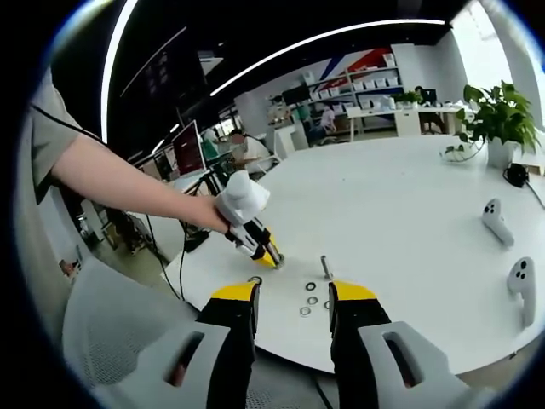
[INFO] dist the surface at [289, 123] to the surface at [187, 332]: 5.098 meters
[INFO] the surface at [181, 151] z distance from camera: 0.824 meters
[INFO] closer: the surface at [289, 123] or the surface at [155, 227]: the surface at [155, 227]
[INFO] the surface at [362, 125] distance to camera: 4.590 meters
